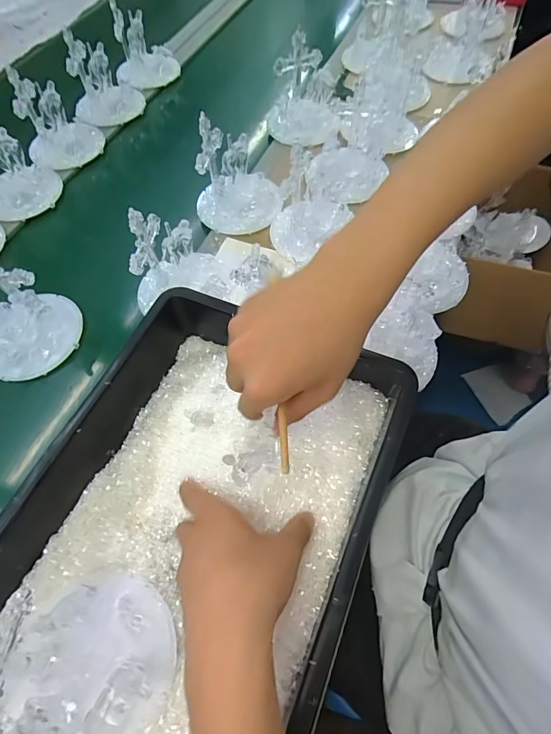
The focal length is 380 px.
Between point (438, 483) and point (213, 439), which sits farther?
point (438, 483)

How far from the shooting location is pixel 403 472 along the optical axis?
1.524ft

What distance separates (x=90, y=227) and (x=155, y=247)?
16.75 inches

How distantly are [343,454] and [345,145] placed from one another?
544 mm

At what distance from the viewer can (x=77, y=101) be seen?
2.347ft

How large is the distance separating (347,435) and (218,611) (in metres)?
0.193

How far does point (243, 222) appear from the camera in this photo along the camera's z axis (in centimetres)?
56.9

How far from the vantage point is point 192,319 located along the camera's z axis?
1.481 feet

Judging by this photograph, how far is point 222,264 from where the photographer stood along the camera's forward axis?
53.2cm

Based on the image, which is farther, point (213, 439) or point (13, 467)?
point (13, 467)

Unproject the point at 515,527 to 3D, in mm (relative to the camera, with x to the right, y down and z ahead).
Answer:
(178, 119, 285)

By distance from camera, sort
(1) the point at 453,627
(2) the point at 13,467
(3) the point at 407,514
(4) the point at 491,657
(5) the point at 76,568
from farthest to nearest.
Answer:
(2) the point at 13,467, (3) the point at 407,514, (5) the point at 76,568, (1) the point at 453,627, (4) the point at 491,657

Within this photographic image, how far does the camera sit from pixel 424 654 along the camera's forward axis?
364 mm

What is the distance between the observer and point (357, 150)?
626 mm

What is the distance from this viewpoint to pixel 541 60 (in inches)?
9.97

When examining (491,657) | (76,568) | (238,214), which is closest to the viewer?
(491,657)

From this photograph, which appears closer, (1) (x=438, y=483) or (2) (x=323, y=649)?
(2) (x=323, y=649)

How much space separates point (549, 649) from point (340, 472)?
18.2cm

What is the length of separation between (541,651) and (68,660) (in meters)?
0.334

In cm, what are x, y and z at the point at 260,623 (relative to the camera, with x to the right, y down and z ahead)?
(-0.9, 14.9, 22.4)

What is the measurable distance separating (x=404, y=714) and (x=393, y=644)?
0.054m

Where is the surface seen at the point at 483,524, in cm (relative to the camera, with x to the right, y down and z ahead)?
(18.2, 13.8, 33.6)

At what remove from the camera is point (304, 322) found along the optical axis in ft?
0.779
